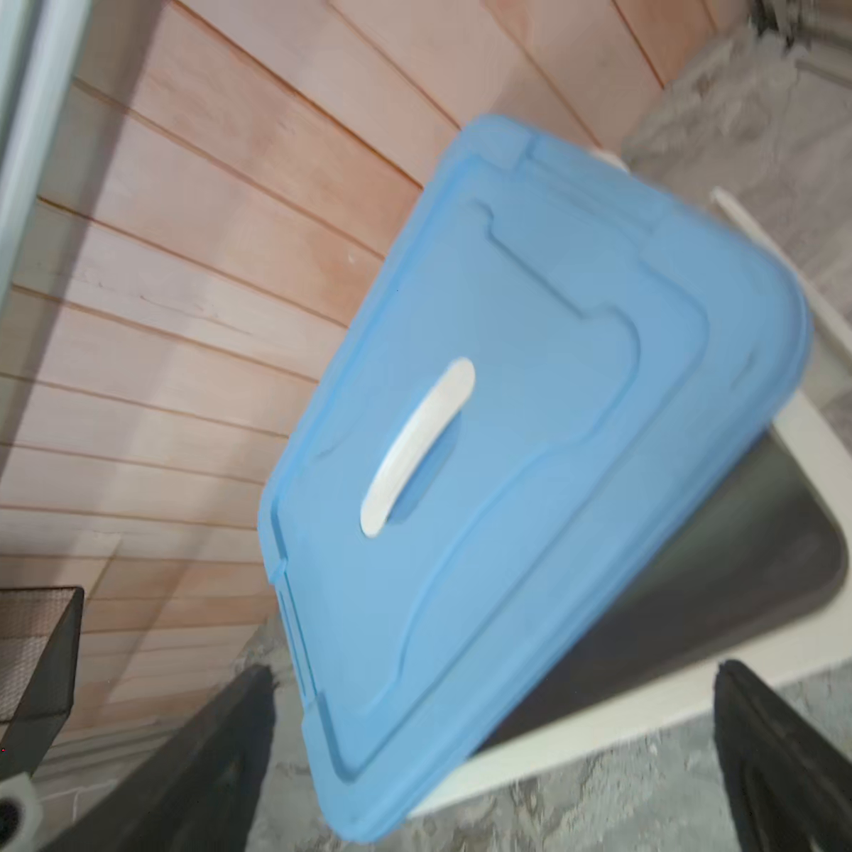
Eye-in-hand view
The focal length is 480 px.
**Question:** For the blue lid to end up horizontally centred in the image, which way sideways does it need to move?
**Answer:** left

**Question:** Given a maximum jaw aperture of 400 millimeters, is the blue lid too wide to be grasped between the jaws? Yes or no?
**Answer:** no

